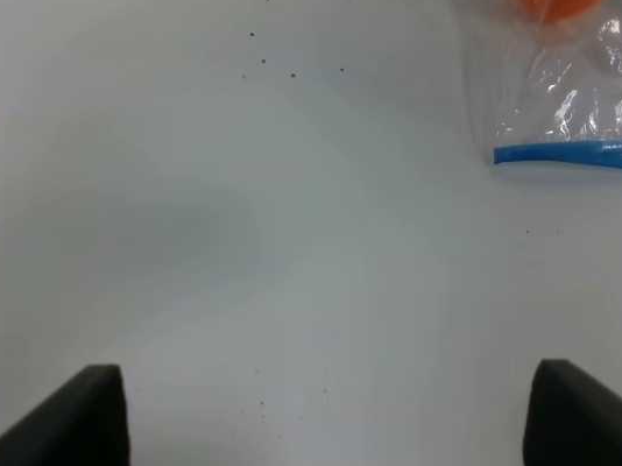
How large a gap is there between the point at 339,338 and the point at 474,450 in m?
0.09

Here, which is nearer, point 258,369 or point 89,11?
point 258,369

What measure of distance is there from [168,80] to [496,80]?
230 mm

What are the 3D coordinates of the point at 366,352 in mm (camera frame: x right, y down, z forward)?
(30, 65, 385)

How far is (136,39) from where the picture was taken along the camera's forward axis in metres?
0.51

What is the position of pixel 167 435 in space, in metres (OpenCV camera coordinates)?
(-0.073, 0.103, 0.361)

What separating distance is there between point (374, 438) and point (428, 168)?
0.18 m

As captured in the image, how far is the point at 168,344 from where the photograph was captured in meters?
0.39

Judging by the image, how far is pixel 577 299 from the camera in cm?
40.4

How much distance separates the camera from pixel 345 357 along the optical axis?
15.10 inches

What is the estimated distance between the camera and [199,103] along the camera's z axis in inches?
19.09

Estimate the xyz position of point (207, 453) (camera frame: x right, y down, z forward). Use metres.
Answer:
(-0.052, 0.110, 0.356)

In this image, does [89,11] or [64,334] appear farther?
[89,11]

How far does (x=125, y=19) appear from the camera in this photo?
0.52 metres

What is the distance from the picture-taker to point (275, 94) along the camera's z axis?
49.0 cm

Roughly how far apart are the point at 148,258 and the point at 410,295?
0.15m

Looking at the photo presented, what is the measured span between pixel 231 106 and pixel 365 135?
9.4 cm

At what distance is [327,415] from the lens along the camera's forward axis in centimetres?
36.6

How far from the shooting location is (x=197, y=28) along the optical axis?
51.8 cm

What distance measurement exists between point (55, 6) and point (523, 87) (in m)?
0.34
